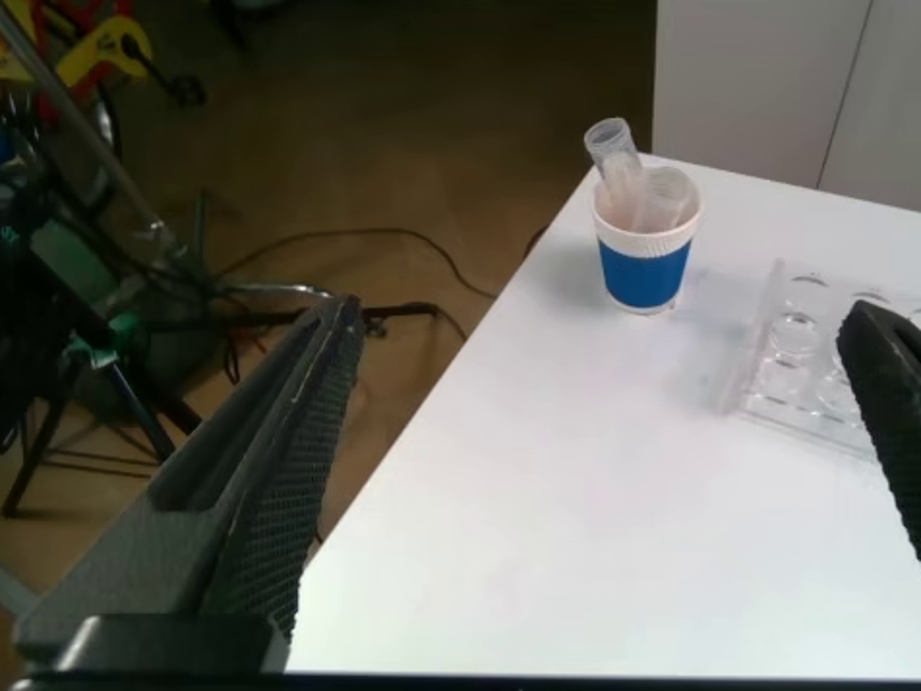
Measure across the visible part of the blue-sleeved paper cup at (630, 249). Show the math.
Real span ≈ 6.2 cm
Edge pixels: (599, 249), (688, 251)
Apparent span = sqrt((688 - 599)^2 + (251 - 249)^2) = 89 px
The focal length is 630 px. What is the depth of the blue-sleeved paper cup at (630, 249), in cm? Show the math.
Distance from the camera = focal length * real span / apparent span = 630 * 6.2 / 89 = 43.9 cm
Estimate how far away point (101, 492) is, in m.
1.300
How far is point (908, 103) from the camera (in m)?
1.197
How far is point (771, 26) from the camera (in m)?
1.104
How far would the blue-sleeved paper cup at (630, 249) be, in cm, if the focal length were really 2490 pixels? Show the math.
Distance from the camera = focal length * real span / apparent span = 2490 * 6.2 / 89 = 173.5 cm
